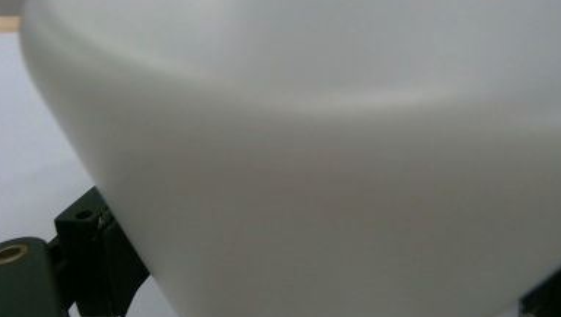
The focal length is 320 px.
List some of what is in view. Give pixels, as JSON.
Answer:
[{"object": "cup", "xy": [332, 132]}]

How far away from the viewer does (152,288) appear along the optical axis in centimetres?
17.0

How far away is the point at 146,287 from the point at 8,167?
124mm

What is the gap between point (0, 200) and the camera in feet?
0.594

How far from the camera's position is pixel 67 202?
193mm

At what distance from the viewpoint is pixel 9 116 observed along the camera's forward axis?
0.761 ft

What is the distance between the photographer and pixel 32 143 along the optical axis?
21.9cm

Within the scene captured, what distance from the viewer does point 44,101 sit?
9.99 inches

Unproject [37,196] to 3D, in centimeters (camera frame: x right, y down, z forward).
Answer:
(-14.9, 2.3, 19.0)

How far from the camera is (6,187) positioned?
18.8 centimetres

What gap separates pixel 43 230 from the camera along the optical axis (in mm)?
176

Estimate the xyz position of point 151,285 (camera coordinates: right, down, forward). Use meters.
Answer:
(-0.071, 0.070, 0.171)
